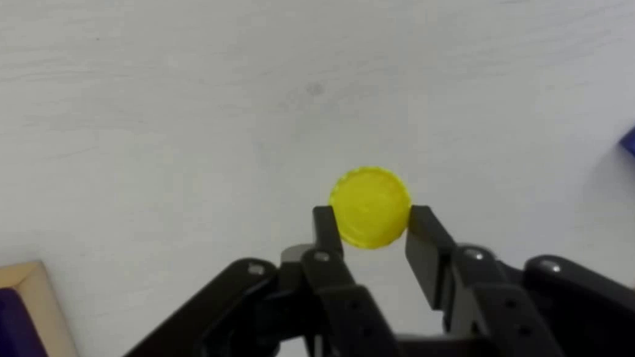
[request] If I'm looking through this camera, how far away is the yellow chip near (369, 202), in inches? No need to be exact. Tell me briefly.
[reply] From the viewpoint of this photo, the yellow chip near (369, 202) is 7 inches away.
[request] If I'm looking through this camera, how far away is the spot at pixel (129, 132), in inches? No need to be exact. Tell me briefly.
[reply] From the viewpoint of this photo, the spot at pixel (129, 132) is 9 inches away.
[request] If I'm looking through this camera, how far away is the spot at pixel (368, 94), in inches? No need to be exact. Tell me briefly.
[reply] From the viewpoint of this photo, the spot at pixel (368, 94) is 9 inches away.
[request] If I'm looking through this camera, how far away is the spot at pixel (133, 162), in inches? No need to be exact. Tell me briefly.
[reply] From the viewpoint of this photo, the spot at pixel (133, 162) is 9 inches away.
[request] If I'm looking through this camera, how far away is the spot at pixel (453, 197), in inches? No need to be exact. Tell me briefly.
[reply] From the viewpoint of this photo, the spot at pixel (453, 197) is 9 inches away.
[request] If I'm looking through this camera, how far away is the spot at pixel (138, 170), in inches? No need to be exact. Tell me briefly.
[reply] From the viewpoint of this photo, the spot at pixel (138, 170) is 9 inches away.
